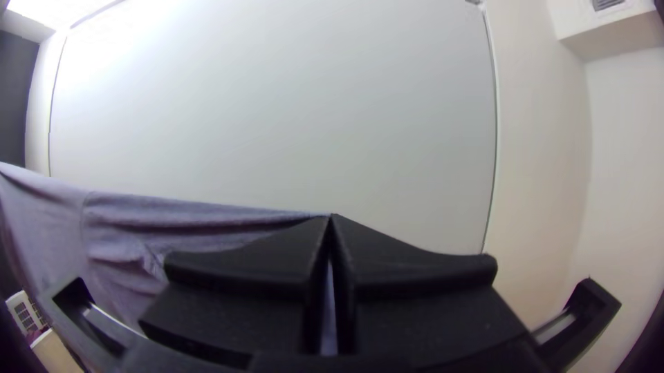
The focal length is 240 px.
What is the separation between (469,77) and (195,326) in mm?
531

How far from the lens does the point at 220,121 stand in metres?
0.438

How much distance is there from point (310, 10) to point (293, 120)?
0.232 meters

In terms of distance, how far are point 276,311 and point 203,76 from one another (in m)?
0.515

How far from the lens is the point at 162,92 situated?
0.435m

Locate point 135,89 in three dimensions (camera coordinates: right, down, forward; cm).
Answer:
(-50.9, -17.8, 43.5)

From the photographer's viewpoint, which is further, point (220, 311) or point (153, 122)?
point (153, 122)

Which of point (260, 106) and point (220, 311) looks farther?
point (260, 106)

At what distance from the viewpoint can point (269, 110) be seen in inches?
17.03

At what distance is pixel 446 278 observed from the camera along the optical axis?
37 mm

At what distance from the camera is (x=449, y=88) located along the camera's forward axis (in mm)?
418

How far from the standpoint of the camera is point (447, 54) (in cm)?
41.2

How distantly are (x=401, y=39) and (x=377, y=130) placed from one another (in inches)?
7.55

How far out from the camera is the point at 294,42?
41.9 cm

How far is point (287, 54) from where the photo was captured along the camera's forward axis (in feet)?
1.383

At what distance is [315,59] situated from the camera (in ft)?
1.381

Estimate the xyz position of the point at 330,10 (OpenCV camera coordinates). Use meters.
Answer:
(-0.003, -0.298, 0.412)

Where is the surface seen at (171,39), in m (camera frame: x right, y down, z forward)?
(-0.389, -0.289, 0.421)

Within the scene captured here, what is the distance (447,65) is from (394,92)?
0.439 ft

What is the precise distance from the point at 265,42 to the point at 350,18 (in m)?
0.175
